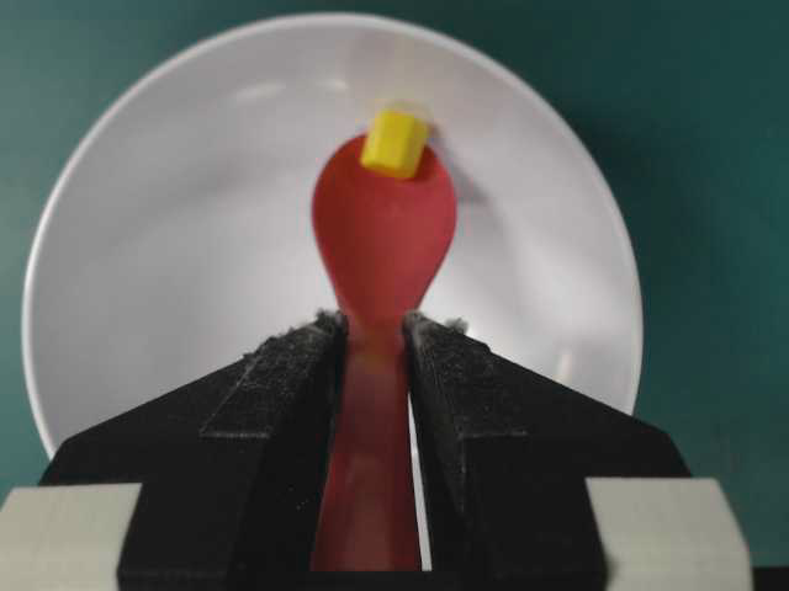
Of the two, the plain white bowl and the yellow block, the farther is the plain white bowl.
